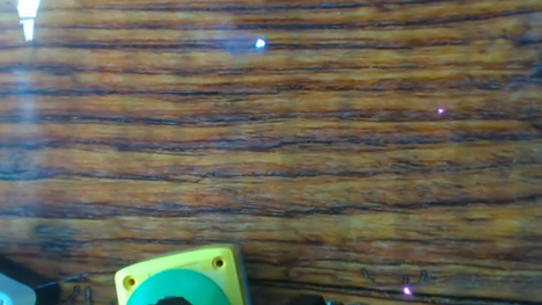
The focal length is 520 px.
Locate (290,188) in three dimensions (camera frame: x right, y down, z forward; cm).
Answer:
(1.3, 2.5, 36.7)

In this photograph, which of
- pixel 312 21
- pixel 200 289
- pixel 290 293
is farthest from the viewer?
pixel 312 21

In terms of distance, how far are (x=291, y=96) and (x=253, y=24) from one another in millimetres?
61

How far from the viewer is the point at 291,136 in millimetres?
373

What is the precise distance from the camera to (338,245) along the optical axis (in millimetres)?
361

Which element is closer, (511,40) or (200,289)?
(200,289)

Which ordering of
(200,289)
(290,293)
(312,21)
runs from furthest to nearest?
(312,21)
(290,293)
(200,289)

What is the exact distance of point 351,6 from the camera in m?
0.38

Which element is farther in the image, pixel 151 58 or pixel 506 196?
pixel 151 58

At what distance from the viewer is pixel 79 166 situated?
375 mm

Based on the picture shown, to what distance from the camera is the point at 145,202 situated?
37.0 cm

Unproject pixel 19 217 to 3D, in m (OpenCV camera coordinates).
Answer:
(-0.182, 0.047, 0.372)

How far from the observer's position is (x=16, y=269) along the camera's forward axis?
360 mm

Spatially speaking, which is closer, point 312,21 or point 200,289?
point 200,289

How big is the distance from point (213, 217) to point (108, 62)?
0.458 ft

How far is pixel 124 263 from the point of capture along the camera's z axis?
14.37 inches

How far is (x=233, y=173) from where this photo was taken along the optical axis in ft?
1.22

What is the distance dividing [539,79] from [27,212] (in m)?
0.37

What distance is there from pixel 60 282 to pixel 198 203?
0.11 metres

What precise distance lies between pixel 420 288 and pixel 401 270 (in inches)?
0.66

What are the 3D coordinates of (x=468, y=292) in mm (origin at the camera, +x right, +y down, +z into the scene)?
(131, 93, 354)

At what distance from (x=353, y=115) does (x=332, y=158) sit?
0.03 m

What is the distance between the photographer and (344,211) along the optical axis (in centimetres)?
36.4
